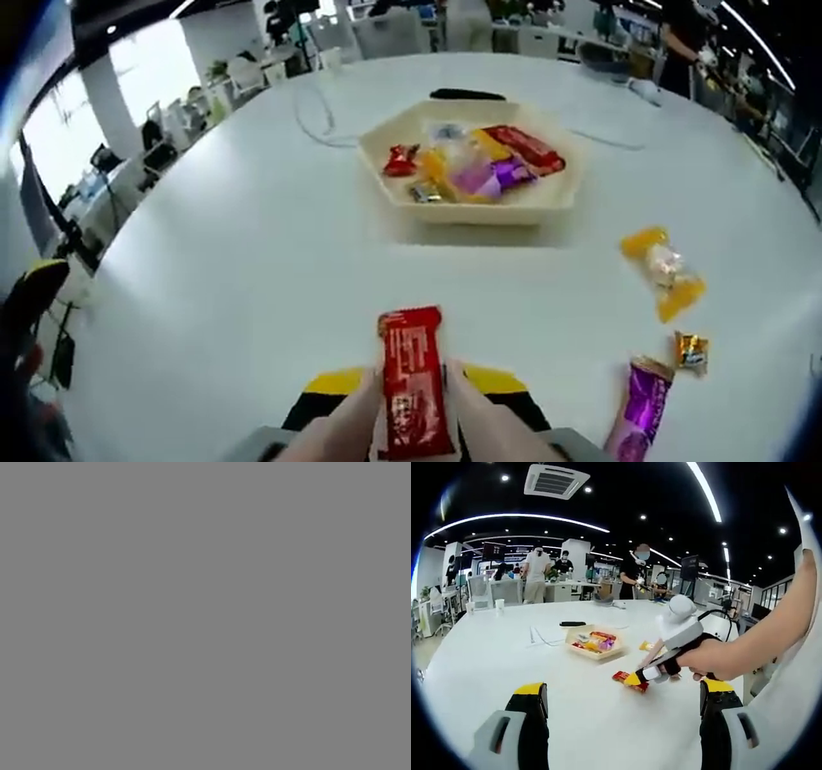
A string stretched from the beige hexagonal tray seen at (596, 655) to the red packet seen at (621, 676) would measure 8.9 cm.
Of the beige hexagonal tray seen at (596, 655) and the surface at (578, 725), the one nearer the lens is the surface at (578, 725).
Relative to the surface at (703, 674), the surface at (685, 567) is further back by 176.4 cm.
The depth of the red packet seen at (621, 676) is 30.5 cm.
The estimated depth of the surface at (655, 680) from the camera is 22.7 cm.
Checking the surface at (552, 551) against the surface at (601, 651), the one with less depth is the surface at (601, 651).
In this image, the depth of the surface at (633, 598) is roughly 169.4 cm.
